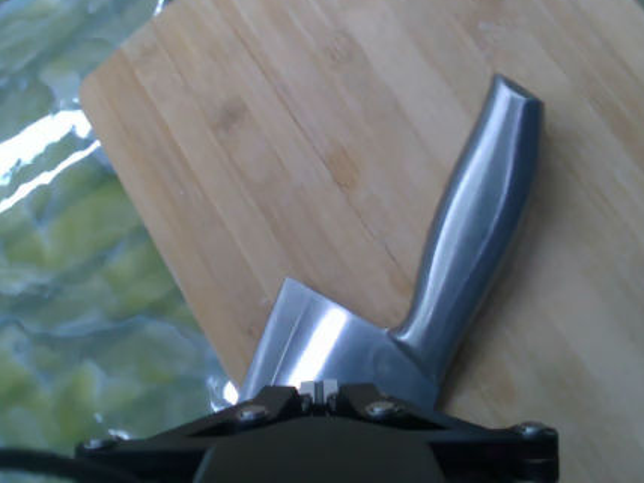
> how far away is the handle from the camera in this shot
0.257 m
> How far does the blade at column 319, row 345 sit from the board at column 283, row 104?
0.111 m
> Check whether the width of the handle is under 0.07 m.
yes
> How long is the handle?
0.112 m
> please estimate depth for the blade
0.293 m
